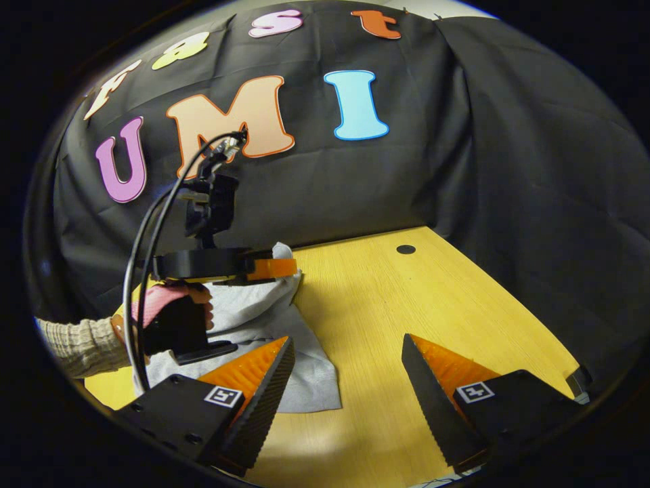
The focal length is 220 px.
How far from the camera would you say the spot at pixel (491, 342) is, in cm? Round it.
24cm
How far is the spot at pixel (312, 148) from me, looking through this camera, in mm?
585mm
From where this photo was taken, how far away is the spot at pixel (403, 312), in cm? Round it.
36cm
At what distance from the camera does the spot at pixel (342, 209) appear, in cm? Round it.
65cm
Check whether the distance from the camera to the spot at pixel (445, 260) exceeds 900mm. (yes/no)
no
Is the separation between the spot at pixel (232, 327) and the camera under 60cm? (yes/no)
yes
